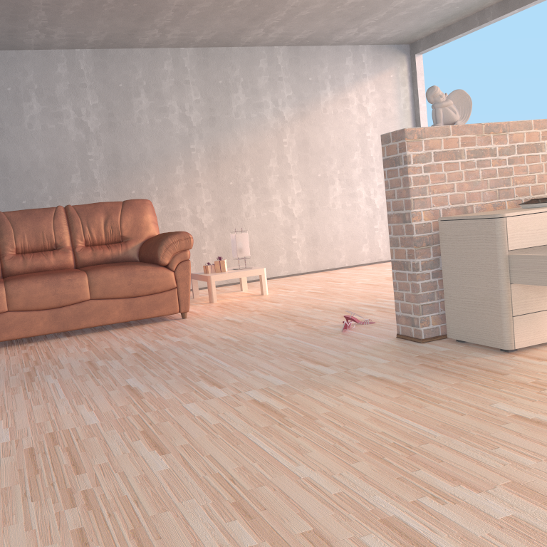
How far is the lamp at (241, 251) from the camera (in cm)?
575.8
